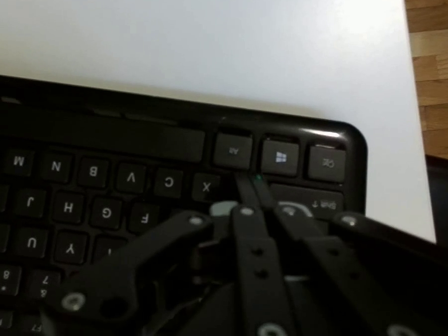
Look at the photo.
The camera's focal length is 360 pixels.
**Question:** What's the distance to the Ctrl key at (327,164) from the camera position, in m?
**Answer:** Depth: 0.182 meters.

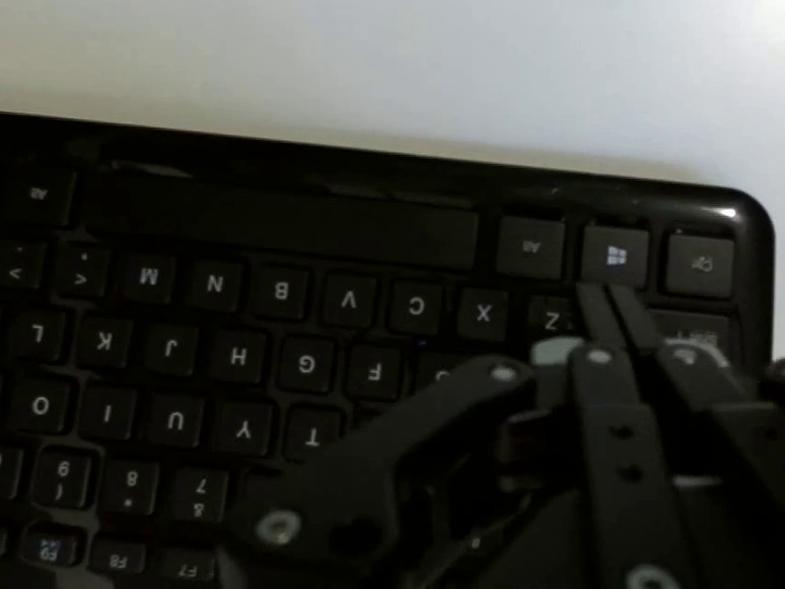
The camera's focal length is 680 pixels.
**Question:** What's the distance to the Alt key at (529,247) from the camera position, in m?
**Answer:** Depth: 0.190 meters.

